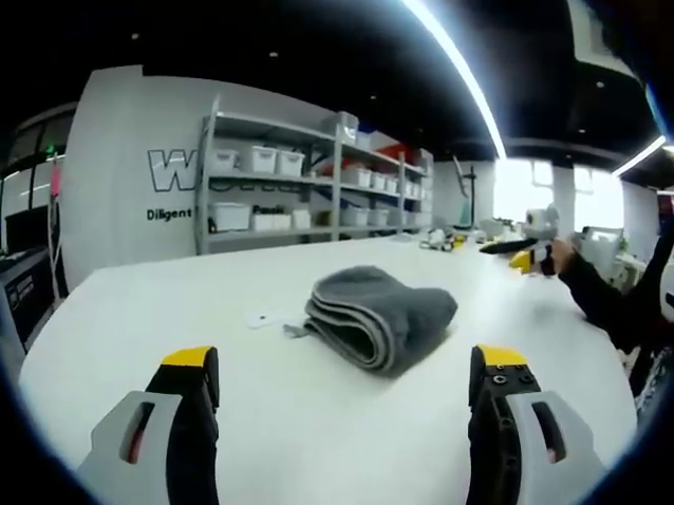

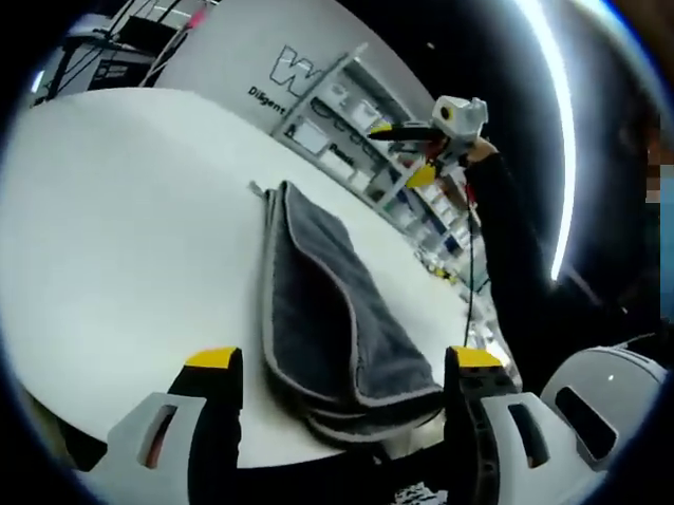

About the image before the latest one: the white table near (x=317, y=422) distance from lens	15 cm.
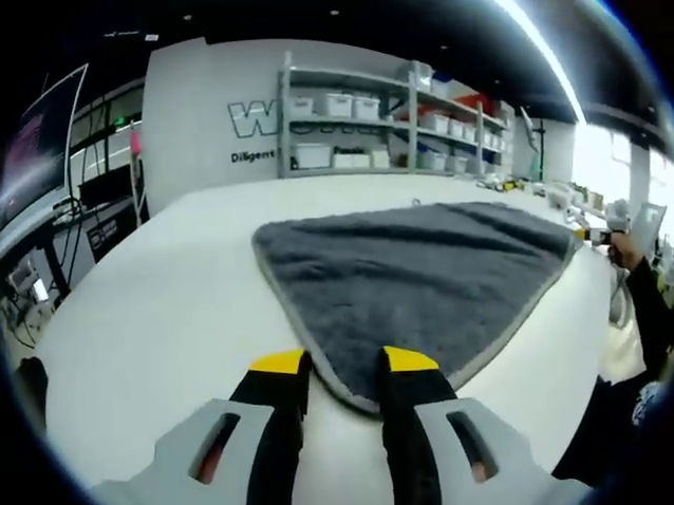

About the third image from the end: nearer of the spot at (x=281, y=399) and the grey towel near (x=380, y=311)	The spot at (x=281, y=399).
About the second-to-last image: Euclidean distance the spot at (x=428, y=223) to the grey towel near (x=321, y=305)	421 cm.
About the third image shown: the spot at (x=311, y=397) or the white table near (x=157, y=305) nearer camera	The spot at (x=311, y=397).
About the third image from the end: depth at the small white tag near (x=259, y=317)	34 cm.
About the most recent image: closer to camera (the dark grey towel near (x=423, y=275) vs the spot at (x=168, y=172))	The dark grey towel near (x=423, y=275).
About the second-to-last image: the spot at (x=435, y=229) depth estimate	401 cm.
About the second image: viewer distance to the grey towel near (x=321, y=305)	18 cm.
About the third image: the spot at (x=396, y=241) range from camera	27 cm.
